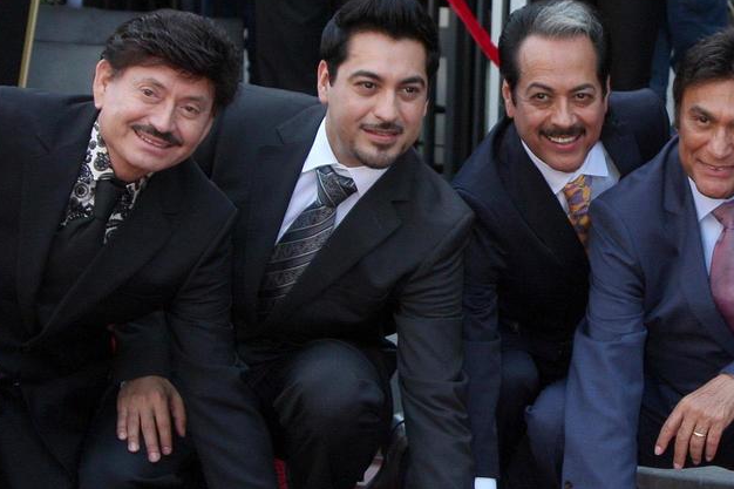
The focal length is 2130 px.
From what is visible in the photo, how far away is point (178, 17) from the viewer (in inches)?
153

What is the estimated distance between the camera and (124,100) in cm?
384

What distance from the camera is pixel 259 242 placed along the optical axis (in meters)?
4.21

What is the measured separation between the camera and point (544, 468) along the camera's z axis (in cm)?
423

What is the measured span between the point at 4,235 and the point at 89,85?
3.40m

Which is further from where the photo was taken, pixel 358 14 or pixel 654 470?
pixel 654 470

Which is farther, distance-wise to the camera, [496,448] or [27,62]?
[27,62]

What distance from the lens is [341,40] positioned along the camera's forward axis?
4.10 meters

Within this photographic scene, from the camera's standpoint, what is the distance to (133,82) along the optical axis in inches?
151

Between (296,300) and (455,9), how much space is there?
2928 millimetres

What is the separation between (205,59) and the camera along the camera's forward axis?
3.82m

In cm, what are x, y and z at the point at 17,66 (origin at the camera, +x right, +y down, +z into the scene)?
(-90, -46, 559)

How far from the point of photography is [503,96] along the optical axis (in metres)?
4.51

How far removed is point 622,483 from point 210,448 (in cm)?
75

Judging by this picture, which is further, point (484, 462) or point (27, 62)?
point (27, 62)

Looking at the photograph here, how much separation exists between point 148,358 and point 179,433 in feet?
0.51

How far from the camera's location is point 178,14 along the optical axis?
13.0ft

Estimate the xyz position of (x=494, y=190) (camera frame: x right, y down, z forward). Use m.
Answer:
(0.26, -0.11, 4.37)

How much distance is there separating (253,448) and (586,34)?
41.3 inches

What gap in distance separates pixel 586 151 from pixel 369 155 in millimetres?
527

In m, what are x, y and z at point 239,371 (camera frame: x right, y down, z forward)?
(-0.24, 0.24, 4.09)
